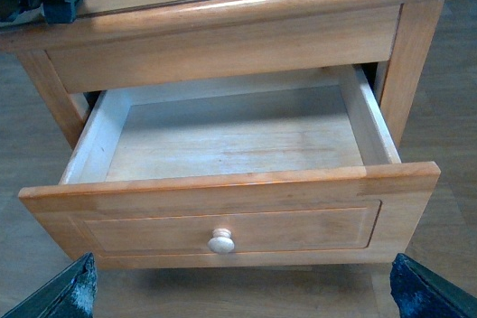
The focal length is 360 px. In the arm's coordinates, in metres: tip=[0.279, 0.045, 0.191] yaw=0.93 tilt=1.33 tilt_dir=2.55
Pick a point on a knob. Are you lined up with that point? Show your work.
Knob: at (221, 244)
Going straight down, the gripper lands: below the image
Gap right in the image ≈ -0.030 m
Gap up in the image ≈ 0.146 m
Image right, in the arm's axes = (cos(yaw), sin(yaw)) = (cos(0.93), sin(0.93)) = (0.598, 0.802)
Image up, in the arm's axes = (-sin(yaw), cos(yaw)) = (-0.802, 0.598)
Move = gap right × image right + gap up × image up = -0.030 × (0.598, 0.802) + 0.146 × (-0.802, 0.598) = (-0.135, 0.063) m
New position = tip + move = (0.279, 0.045) + (-0.135, 0.063) = (0.144, 0.108) m
Length of the move = √((-0.135)² + 0.063²) = 0.149 m
Lined up (within 0.02 m)? 0.149 ≥ 0.02, so no
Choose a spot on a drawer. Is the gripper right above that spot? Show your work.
Drawer: at (234, 204)
Going straight down, the gripper lands: below the image
Gap right in the image ≈ -0.012 m
Gap up in the image ≈ 0.158 m
Image right, in the arm's axes = (cos(yaw), sin(yaw)) = (cos(0.93), sin(0.93)) = (0.598, 0.802)
Image up, in the arm's axes = (-sin(yaw), cos(yaw)) = (-0.802, 0.598)
Move = gap right × image right + gap up × image up = -0.012 × (0.598, 0.802) + 0.158 × (-0.802, 0.598) = (-0.134, 0.085) m
New position = tip + move = (0.279, 0.045) + (-0.134, 0.085) = (0.145, 0.130) m
Length of the move = √((-0.134)² + 0.085²) = 0.159 m
Lined up (within 0.02 m)? 0.159 ≥ 0.02, so no
